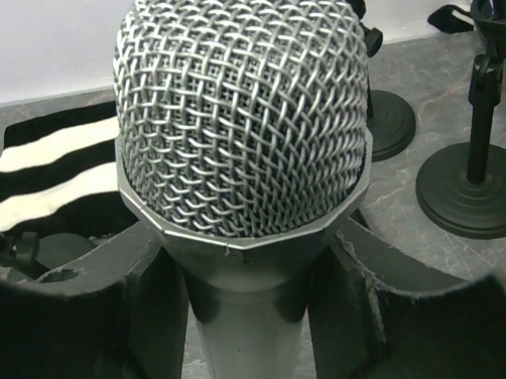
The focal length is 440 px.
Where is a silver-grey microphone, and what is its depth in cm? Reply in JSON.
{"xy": [244, 139], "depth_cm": 6.7}
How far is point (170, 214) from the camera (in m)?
0.076
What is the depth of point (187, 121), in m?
0.068
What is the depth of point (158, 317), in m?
0.080
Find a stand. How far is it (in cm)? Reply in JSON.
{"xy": [476, 182], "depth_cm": 42.2}
